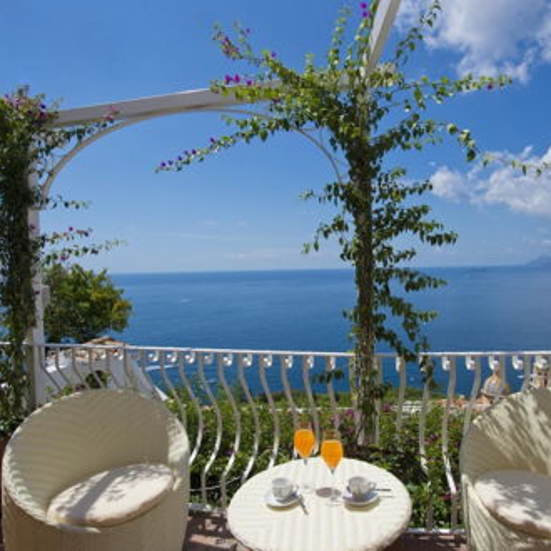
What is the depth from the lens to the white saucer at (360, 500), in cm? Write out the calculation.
Edges: (342, 500), (379, 499)
Physical size across the view ≈ 13.5 cm
Size in the image = √((379 - 342)² + (500 - 499)²) = 37 px
Focal length ≈ 450 px
Distance from the camera = focal length · physical size / size in the image = 450 · 13.5 / 37 = 164.2 cm
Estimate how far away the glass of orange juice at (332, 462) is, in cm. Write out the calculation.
Edges: (332, 430), (332, 499)
Physical size across the view ≈ 26.6 cm
Size in the image = 499 - 430 = 69 px
Distance from the camera = focal length · physical size / size in the image = 450 · 26.6 / 69 = 173.5 cm
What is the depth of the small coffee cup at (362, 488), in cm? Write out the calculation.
Edges: (346, 487), (374, 487)
Physical size across the view ≈ 10.2 cm
Size in the image = 374 - 346 = 28 px
Distance from the camera = focal length · physical size / size in the image = 450 · 10.2 / 28 = 163.9 cm
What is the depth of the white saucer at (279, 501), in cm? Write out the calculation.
Edges: (264, 500), (299, 500)
Physical size across the view ≈ 12.6 cm
Size in the image = 299 - 264 = 35 px
Distance from the camera = focal length · physical size / size in the image = 450 · 12.6 / 35 = 162.0 cm
